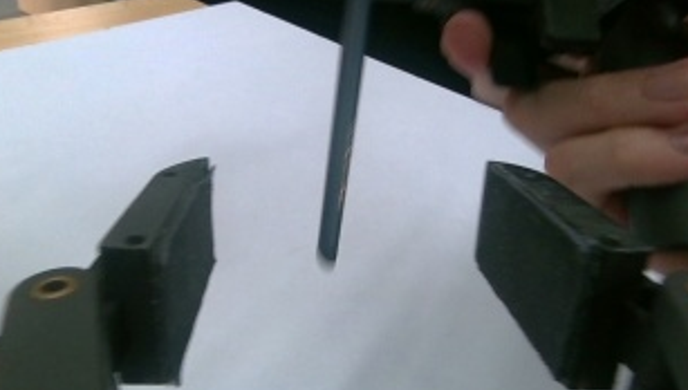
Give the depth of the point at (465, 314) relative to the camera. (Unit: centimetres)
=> around 26.8 cm
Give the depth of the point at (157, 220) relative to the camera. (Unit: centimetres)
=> around 7.4 cm
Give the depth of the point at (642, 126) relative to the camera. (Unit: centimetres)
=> around 14.3 cm
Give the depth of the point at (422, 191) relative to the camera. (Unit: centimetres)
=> around 35.6 cm
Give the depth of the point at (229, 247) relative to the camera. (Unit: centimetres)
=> around 25.9 cm
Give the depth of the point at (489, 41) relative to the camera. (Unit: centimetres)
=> around 16.3 cm
